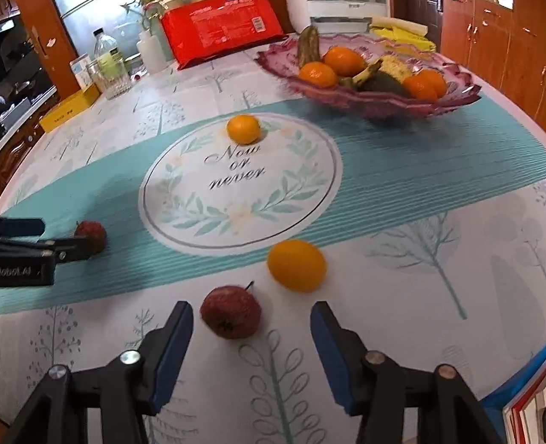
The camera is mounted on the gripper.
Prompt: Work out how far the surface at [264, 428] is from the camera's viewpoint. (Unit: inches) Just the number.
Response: 4.4

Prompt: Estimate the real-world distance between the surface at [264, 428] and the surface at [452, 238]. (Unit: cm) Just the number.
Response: 18.7

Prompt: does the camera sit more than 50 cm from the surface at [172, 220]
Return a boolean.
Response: False

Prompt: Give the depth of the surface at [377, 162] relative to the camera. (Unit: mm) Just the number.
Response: 231

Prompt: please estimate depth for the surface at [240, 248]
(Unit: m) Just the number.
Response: 0.188

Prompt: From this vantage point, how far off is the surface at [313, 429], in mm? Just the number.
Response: 108

